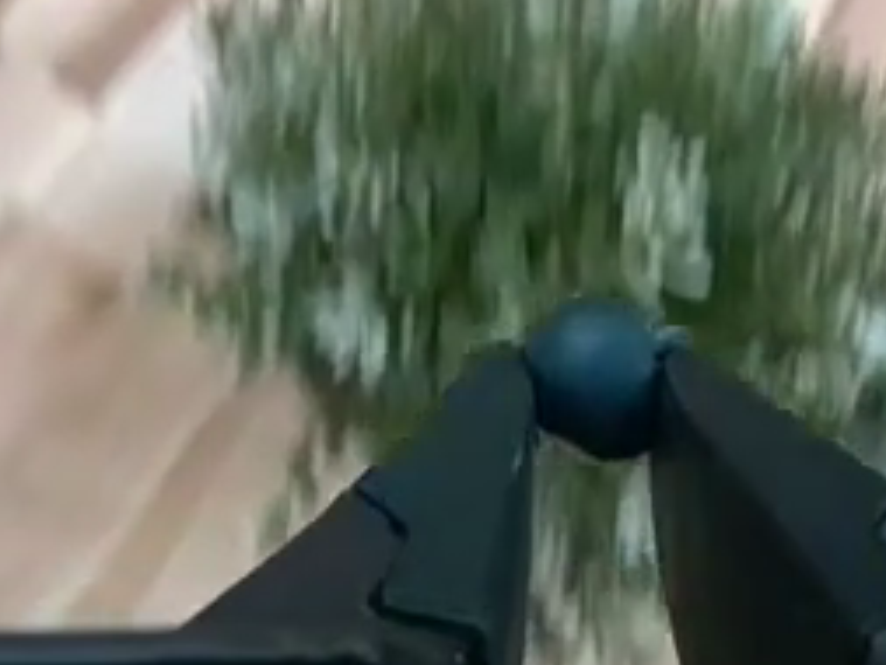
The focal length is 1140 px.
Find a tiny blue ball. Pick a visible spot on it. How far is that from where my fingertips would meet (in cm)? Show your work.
Where the fingertips would meet: at (610, 408), depth ≈ 11.0 cm
Tiny blue ball: at (593, 344), depth ≈ 10.5 cm
Ahead = object depth - fingertip depth = 10.5 - 11.0 = -0.5 cm
Right of the fingertips ≈ -0.2 cm
Down from the fingertips ≈ -0.7 cm
Straight-line distance = √(ahead² + right² + down²) = √((-0.5)² + (-0.2)² + (-0.7)²) = 0.9 cm
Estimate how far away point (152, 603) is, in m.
0.341
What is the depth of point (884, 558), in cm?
6.6
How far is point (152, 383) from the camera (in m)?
0.357
